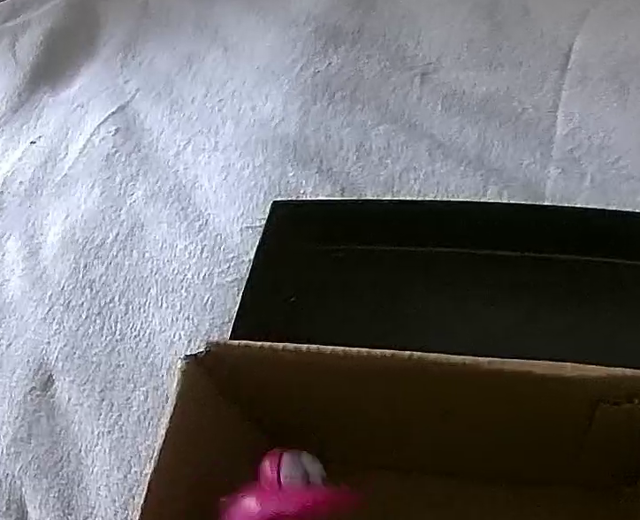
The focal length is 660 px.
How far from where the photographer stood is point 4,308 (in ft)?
1.250

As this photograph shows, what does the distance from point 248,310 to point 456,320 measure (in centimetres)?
9.2

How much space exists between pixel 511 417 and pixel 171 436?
0.100 meters

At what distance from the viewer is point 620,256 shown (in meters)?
0.281

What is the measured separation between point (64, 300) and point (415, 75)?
25.9 centimetres

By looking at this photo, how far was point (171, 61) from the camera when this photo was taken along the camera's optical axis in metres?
0.504

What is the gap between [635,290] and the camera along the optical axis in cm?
27.4

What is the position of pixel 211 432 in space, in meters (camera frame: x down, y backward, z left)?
(0.053, -0.197, 0.034)

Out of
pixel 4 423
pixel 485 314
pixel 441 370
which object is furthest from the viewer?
pixel 4 423

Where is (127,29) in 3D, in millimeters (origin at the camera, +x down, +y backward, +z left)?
(-218, -563, 170)

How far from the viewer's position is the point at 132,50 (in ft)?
1.755

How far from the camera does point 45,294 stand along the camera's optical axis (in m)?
0.377

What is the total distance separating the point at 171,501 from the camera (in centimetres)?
17.6

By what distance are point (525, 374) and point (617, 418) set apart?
3.4cm

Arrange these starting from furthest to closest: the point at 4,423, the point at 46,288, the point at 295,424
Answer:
the point at 46,288 > the point at 4,423 > the point at 295,424

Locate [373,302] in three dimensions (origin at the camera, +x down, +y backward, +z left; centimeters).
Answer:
(2.0, -30.4, -2.5)

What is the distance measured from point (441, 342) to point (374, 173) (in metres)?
0.120

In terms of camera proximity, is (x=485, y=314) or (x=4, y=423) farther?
(x=4, y=423)

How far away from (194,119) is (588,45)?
270 mm

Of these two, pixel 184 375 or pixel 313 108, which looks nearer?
pixel 184 375

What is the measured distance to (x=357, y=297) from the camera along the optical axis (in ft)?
1.011

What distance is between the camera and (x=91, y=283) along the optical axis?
37.1cm

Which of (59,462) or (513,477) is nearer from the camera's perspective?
(513,477)
